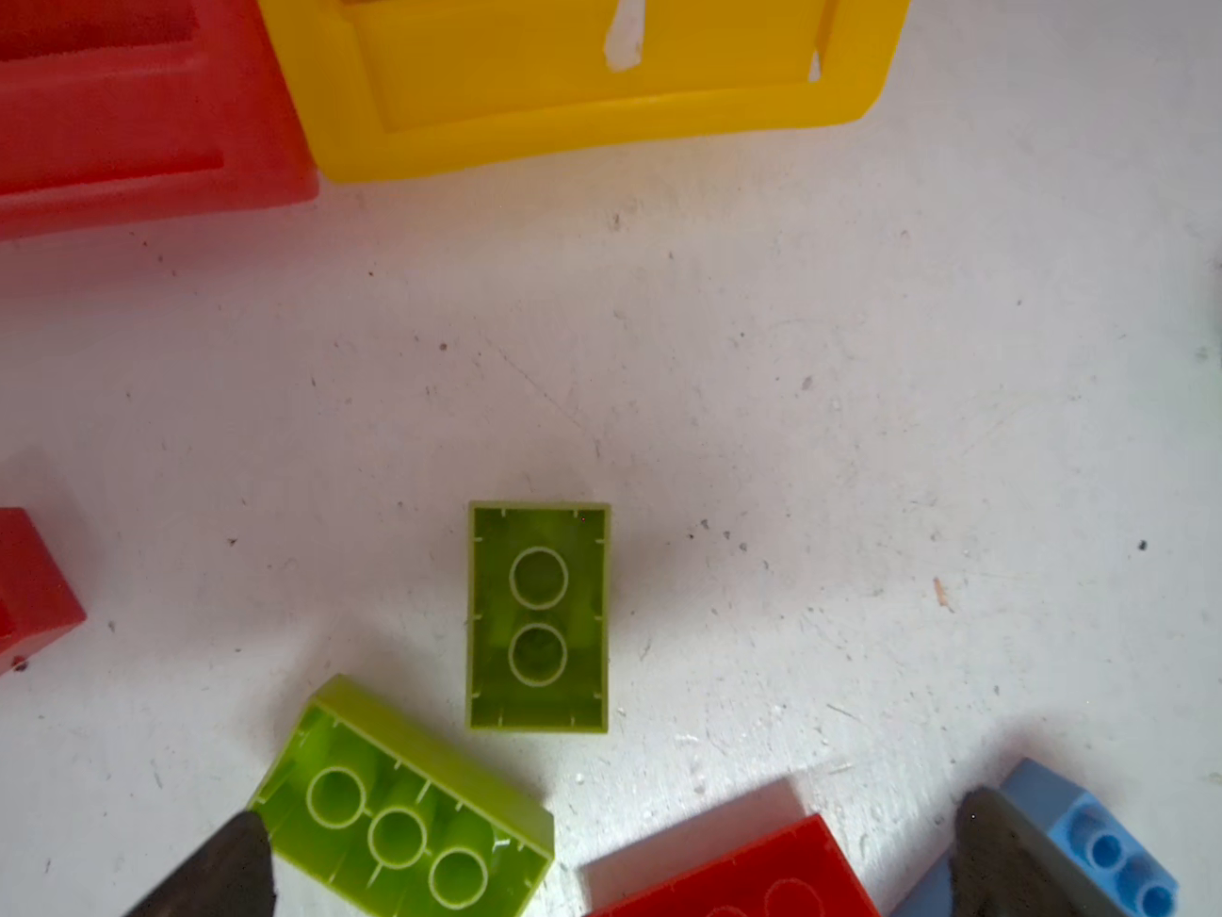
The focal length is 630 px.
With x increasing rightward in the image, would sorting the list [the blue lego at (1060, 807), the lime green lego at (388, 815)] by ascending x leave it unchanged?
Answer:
no
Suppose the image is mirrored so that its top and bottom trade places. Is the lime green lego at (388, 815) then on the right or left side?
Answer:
left
